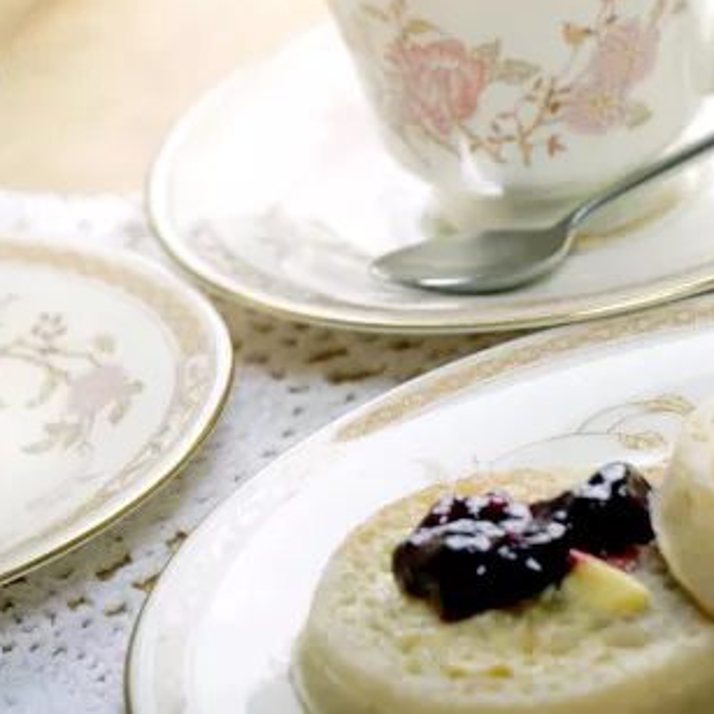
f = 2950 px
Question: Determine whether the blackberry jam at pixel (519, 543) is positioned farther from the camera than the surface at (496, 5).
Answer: No

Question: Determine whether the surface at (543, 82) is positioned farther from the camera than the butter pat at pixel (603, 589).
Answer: Yes

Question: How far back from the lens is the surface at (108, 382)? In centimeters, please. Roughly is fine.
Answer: 70 centimeters

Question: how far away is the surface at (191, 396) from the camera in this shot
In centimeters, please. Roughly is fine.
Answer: 67 centimeters

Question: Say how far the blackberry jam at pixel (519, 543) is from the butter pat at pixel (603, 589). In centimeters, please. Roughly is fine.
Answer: 2 centimeters

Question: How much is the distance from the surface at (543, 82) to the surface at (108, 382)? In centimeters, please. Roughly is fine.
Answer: 13 centimeters

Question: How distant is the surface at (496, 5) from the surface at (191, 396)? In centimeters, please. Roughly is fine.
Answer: 12 centimeters

